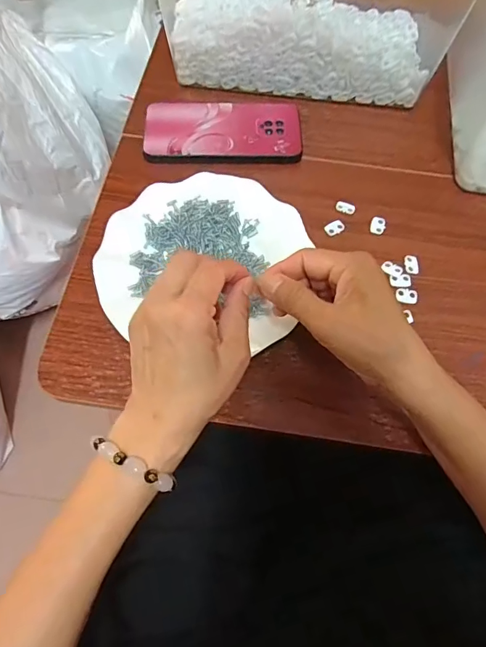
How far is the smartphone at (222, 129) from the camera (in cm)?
45.8
